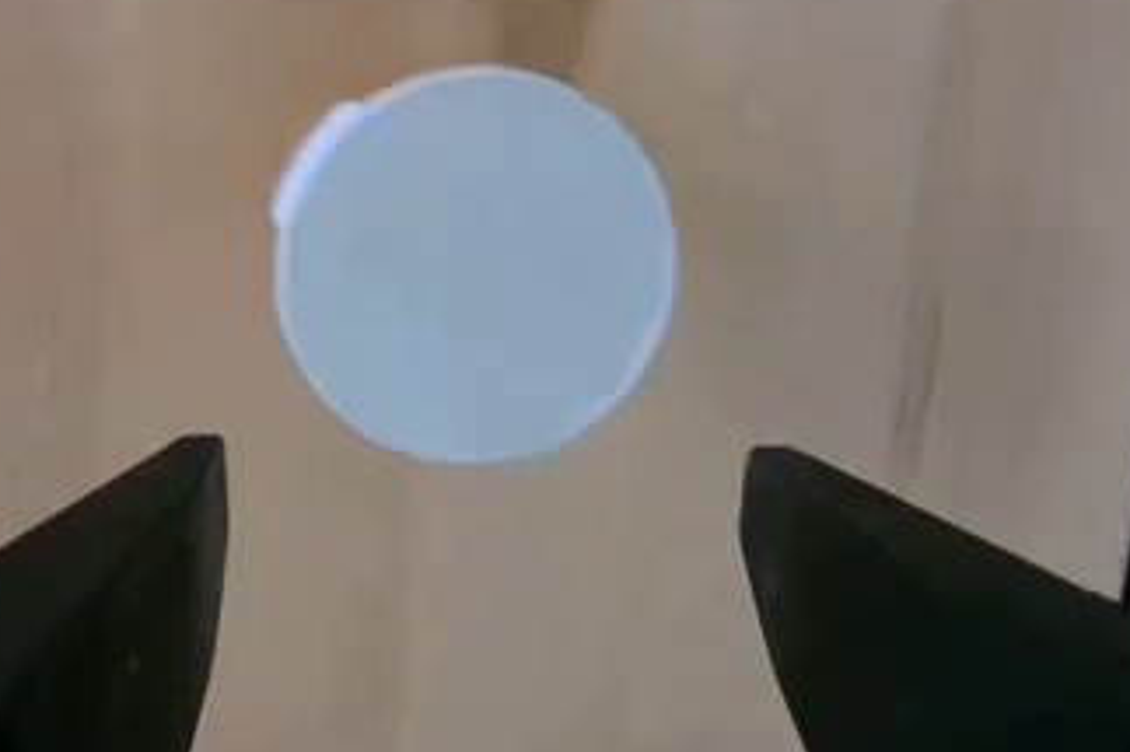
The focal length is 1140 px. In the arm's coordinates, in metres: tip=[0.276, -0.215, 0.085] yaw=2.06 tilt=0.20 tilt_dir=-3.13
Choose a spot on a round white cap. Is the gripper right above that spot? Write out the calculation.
Round white cap: at (477, 267)
Going straight down, the gripper lands at: (473, 446)
Error right in the image ≈ 0.000 m
Error up in the image ≈ 0.021 m
Image right, in the arm's axes = (cos(yaw), sin(yaw)) = (cos(2.06), sin(2.06)) = (-0.470, 0.883)
Image up, in the arm's axes = (-sin(yaw), cos(yaw)) = (-0.883, -0.470)
Move = error right × image right + error up × image up = 0.000 × (-0.470, 0.883) + 0.021 × (-0.883, -0.470) = (-0.019, -0.010) m
Goal = tip + move = (0.276, -0.215) + (-0.019, -0.010) = (0.257, -0.225) m
Length of the move = √((-0.019)² + (-0.010)²) = 0.021 m
Lined up (within 0.02 m)? 0.021 ≥ 0.02, so no
